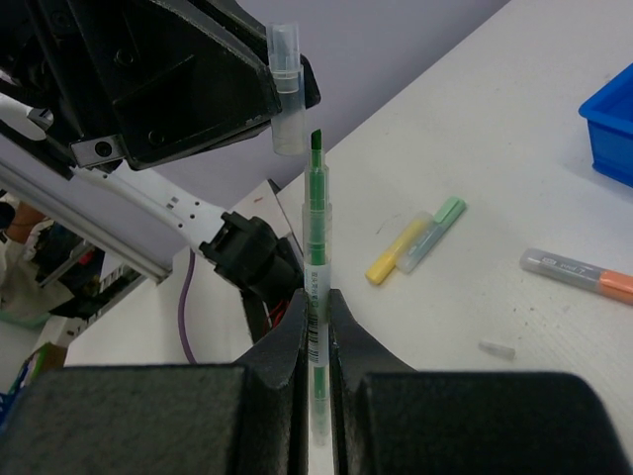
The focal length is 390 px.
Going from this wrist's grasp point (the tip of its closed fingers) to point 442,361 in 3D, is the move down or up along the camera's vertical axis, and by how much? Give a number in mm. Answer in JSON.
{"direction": "down", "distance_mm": 103}

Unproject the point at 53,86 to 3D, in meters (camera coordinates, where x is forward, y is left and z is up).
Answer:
(0.217, 0.153, 0.089)

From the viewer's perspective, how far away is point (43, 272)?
139.9cm

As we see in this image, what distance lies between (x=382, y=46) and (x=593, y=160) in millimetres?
445

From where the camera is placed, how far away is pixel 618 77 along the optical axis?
37.2cm

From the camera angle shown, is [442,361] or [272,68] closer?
[272,68]

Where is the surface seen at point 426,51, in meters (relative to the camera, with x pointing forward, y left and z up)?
(0.747, -0.198, 0.371)

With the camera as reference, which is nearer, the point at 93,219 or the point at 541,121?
the point at 541,121

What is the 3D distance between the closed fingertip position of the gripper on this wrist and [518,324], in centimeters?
30.3

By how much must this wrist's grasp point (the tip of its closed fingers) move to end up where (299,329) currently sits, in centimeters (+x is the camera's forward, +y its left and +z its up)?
(-4.8, 0.5, -0.4)

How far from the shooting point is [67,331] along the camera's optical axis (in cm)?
236.1

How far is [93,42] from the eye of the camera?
0.445 feet

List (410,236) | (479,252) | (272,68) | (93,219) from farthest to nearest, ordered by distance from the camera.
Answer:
(93,219)
(410,236)
(479,252)
(272,68)

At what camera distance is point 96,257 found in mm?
1396

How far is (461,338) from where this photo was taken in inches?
15.76

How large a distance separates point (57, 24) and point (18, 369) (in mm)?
2853

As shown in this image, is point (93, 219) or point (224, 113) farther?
point (93, 219)

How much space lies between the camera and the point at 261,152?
764mm

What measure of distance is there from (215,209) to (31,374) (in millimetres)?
2320

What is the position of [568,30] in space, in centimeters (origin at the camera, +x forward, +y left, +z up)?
(57.1, -36.3, 31.7)

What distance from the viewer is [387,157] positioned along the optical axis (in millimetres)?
639

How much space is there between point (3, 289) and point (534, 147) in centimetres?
171.4

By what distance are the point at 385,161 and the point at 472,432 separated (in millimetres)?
630

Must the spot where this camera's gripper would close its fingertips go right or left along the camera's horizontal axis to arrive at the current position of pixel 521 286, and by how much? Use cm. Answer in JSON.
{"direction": "right", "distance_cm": 20.4}

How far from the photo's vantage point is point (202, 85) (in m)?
0.116

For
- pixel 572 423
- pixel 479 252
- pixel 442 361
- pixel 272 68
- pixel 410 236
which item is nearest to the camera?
pixel 572 423

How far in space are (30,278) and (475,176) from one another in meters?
1.579
